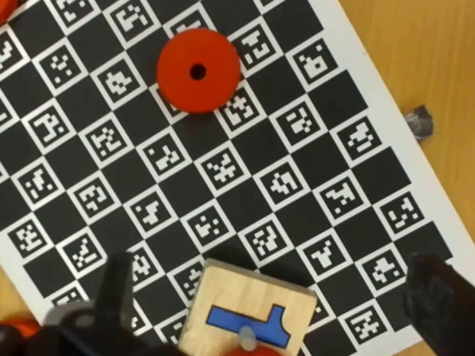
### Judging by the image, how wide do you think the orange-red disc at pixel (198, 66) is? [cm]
3.6

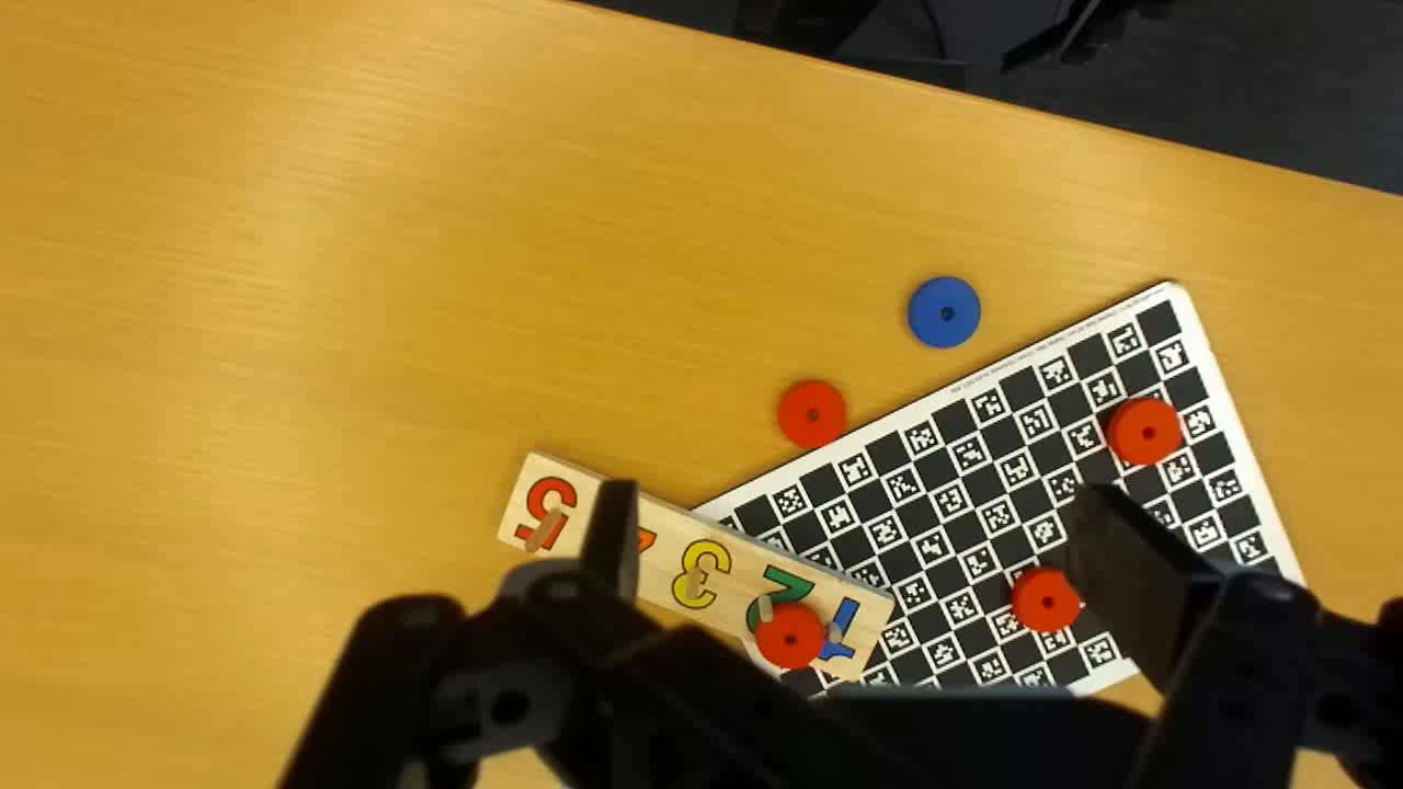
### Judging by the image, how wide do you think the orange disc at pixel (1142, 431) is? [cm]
3.7

